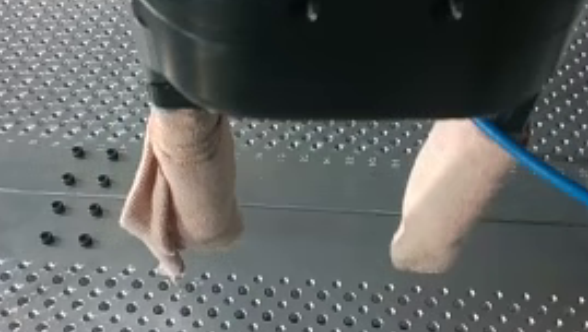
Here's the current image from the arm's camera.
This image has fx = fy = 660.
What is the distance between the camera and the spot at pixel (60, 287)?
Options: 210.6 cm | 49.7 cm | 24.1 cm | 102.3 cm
49.7 cm
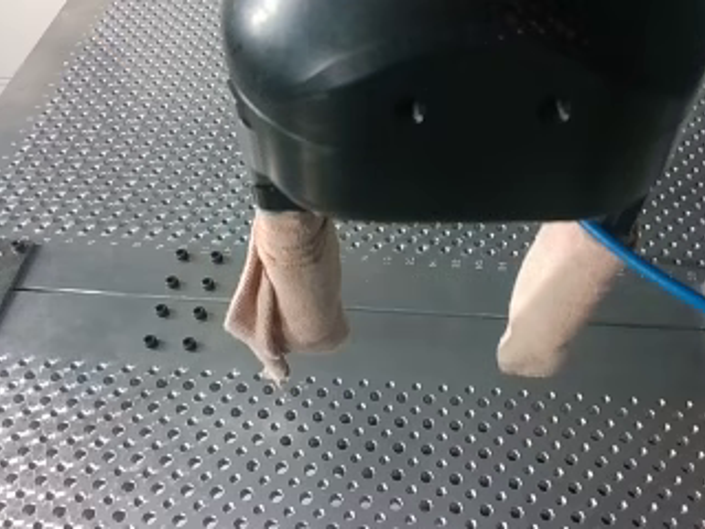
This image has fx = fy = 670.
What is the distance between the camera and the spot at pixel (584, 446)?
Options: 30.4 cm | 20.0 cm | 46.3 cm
46.3 cm
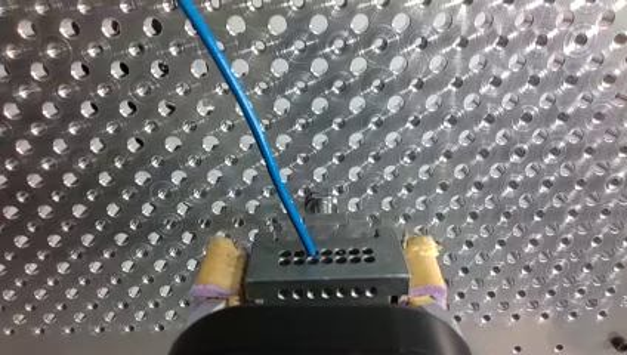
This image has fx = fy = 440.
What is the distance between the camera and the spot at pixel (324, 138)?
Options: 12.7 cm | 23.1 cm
23.1 cm
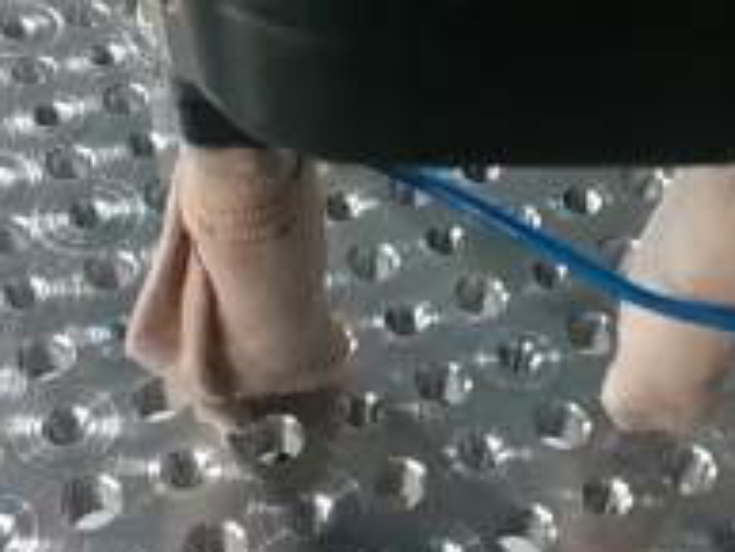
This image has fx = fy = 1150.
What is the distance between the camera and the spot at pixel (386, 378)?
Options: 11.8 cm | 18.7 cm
18.7 cm
